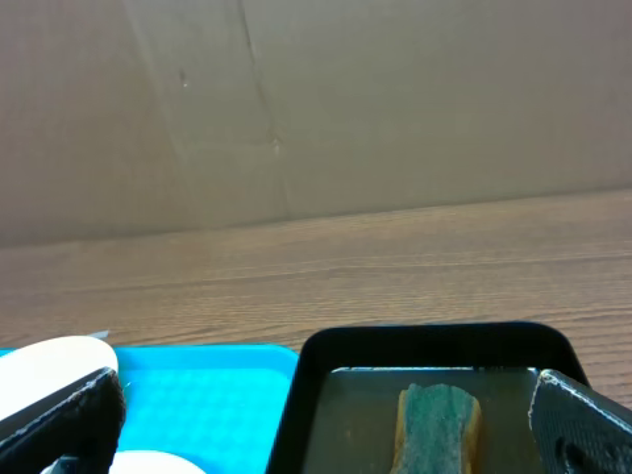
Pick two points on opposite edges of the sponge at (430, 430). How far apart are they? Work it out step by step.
Actual size ≈ 4.8 cm
Opposite edges: (397, 427), (477, 435)
Size in pixels = √((477 - 397)² + (435 - 427)²) = 80 px
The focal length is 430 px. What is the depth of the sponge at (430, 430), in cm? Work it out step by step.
Depth = focal length × actual size / size in pixels = 430 × 4.8 / 80 = 25.8 cm
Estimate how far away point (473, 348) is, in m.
0.320
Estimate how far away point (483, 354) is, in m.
0.321
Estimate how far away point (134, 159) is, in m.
0.650
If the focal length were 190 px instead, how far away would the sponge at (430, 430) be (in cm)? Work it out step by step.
Depth = focal length × actual size / size in pixels = 190 × 4.8 / 80 = 11.4 cm
